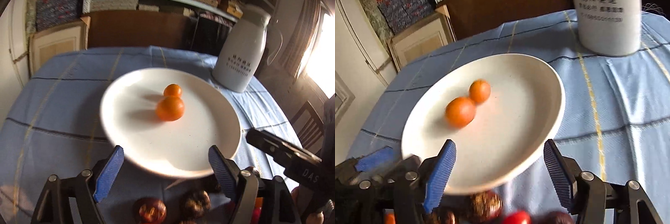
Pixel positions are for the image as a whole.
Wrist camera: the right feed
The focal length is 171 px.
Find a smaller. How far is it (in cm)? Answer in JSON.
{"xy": [480, 91], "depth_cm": 26.4}
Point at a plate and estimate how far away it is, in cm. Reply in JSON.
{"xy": [527, 132], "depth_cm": 21.3}
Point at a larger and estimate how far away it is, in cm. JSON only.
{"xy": [460, 111], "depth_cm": 23.5}
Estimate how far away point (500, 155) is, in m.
0.201
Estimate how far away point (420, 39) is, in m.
1.139
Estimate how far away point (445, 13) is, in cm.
101.2
